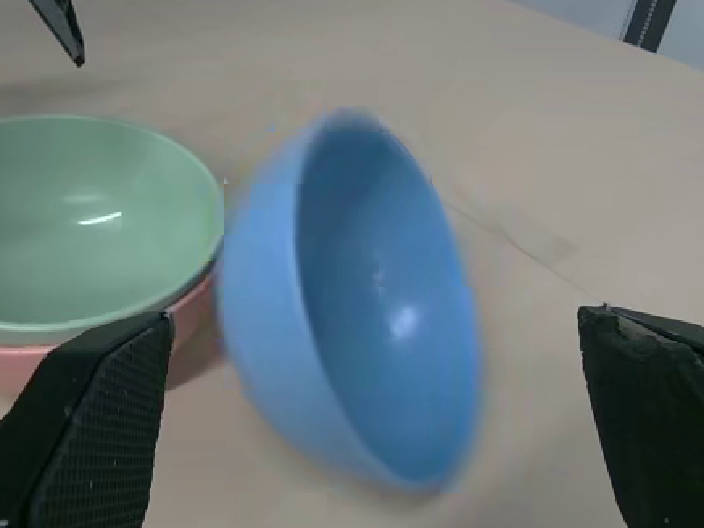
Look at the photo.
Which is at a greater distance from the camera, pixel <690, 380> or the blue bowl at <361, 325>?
the blue bowl at <361, 325>

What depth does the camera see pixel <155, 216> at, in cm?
roughly 30.0 cm

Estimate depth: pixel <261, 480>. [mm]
roughly 233 mm

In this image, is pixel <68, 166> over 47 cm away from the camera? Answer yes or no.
no

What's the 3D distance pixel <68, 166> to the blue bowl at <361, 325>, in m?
roughly 0.160 m

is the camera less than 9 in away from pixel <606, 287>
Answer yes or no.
no

